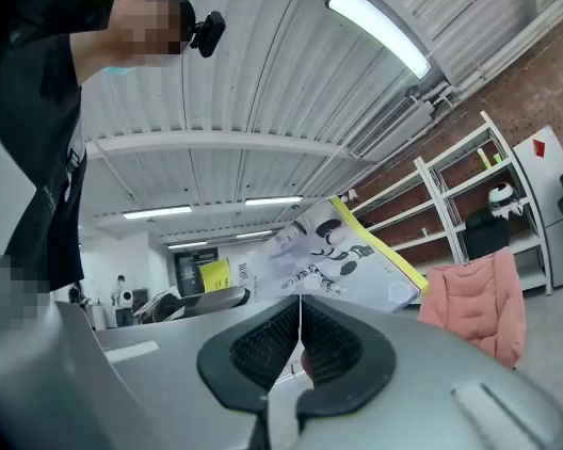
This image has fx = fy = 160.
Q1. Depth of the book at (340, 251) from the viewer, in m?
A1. Relative to the camera, the book at (340, 251) sits at a depth of 0.18 meters.

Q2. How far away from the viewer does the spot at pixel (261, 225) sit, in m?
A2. In this image, the depth of the spot at pixel (261, 225) is roughly 6.00 meters.

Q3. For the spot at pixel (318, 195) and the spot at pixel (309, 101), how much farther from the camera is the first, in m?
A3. The extra depth of the spot at pixel (318, 195) over the spot at pixel (309, 101) is 2.99 meters.

